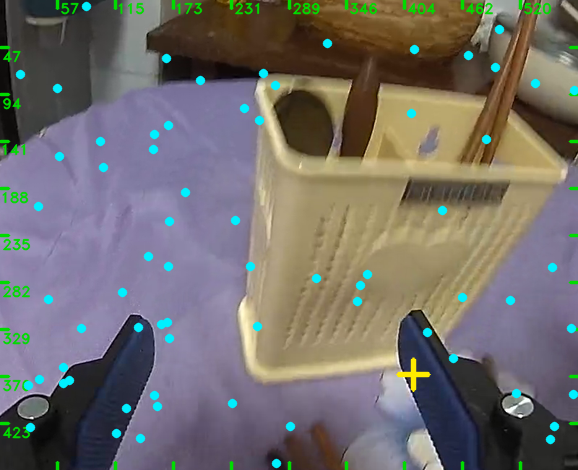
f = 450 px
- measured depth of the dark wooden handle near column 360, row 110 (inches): 7.8
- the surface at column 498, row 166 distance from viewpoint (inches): 8.8
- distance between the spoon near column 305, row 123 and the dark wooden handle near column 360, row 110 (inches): 1.1
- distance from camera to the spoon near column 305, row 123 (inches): 7.8
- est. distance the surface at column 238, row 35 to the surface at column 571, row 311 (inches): 26.1
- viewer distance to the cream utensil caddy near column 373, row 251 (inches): 7.3
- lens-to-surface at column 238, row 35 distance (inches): 28.1
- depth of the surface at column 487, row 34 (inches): 34.2
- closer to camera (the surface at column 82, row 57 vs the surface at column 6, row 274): surface at column 6, row 274
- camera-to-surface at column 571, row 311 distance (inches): 12.4
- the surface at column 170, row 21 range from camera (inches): 29.4
